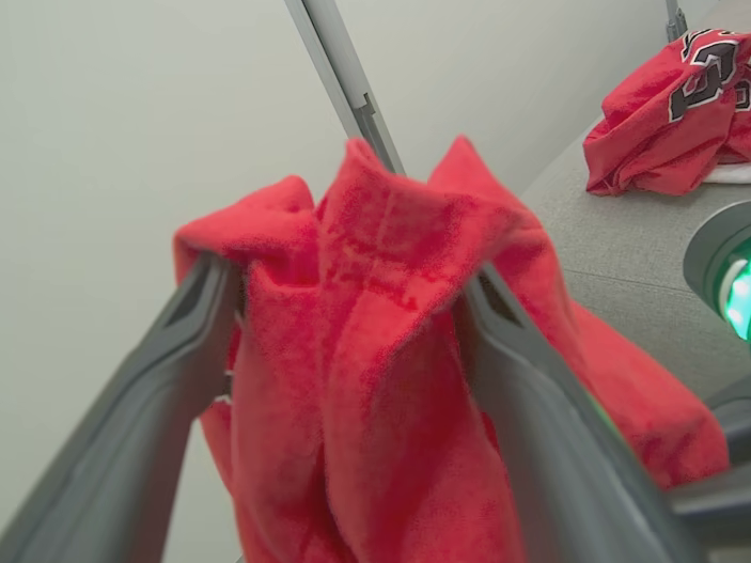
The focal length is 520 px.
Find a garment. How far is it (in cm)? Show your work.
Position in the image: (703, 124)
Endpoints: (696, 31), (714, 180)
Apparent size = sqrt((714 - 696)^2 + (180 - 31)^2) = 150 px
Actual size ≈ 13.8 cm
Depth = focal length * actual size / apparent size = 520 * 13.8 / 150 = 47.8 cm
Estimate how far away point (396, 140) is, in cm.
85.6
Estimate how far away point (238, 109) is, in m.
0.676
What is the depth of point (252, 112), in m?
0.688
